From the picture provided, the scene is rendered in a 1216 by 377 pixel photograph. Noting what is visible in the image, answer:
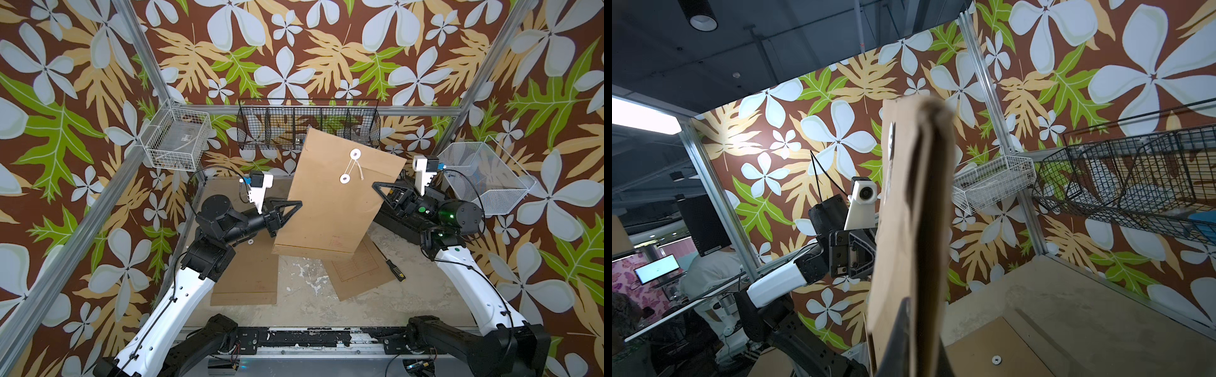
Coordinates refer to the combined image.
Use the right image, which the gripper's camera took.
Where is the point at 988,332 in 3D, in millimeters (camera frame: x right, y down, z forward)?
(225, 401, 628)

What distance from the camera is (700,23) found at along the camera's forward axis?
146.8 cm

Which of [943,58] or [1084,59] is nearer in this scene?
[1084,59]

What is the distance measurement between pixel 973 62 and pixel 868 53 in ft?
1.323

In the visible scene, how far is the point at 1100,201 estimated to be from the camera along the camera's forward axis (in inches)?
22.57

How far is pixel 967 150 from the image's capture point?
2.776ft

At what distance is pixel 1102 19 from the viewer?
1.358 ft

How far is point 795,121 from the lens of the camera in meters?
0.732

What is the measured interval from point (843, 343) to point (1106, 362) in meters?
0.797

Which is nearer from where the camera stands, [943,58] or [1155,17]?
[1155,17]

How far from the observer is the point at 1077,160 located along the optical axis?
57.6 cm

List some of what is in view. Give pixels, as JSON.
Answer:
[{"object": "paper", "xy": [906, 212]}]

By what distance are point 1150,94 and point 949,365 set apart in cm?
58.7

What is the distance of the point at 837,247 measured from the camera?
31.7cm

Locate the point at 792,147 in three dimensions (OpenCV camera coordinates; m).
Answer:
(-0.418, -0.132, 0.735)

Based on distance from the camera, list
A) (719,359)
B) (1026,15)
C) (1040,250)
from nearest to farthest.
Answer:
(1026,15)
(1040,250)
(719,359)

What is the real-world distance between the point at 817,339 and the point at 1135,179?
833 millimetres

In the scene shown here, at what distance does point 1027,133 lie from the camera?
2.428 feet
